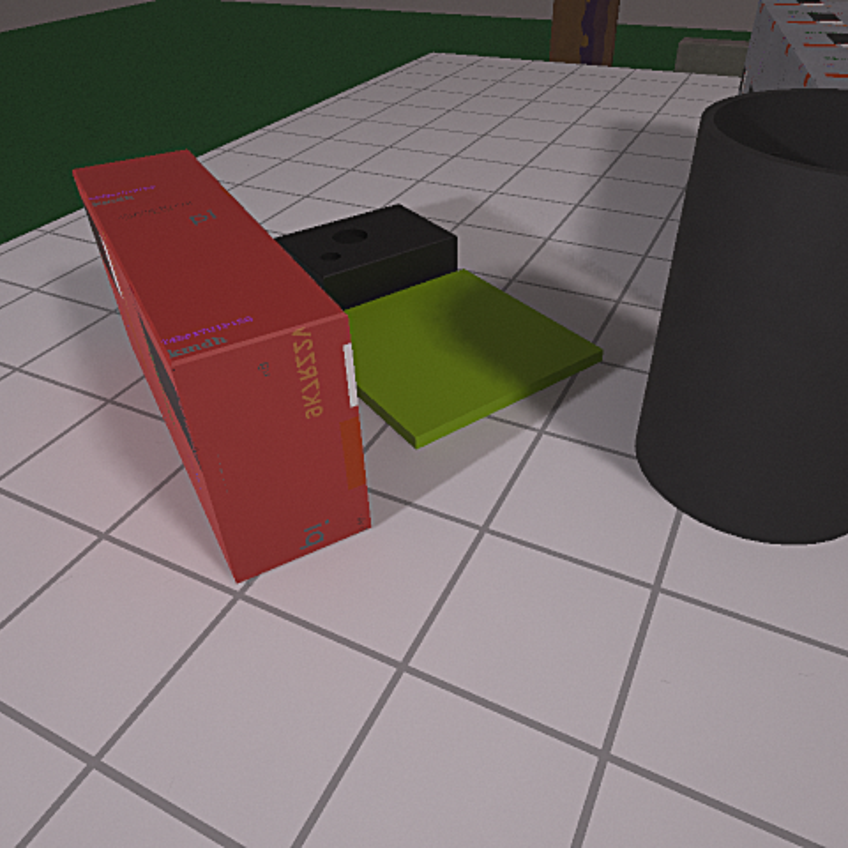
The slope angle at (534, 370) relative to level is 1°.
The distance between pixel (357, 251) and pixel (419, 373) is 83 mm.
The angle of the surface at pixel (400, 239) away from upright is 90°.
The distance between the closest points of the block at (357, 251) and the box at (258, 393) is 36 mm.
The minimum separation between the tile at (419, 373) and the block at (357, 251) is 5 mm.
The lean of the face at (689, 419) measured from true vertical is 0°.
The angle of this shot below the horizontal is 38°.
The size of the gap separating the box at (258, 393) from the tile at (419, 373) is 20 mm.
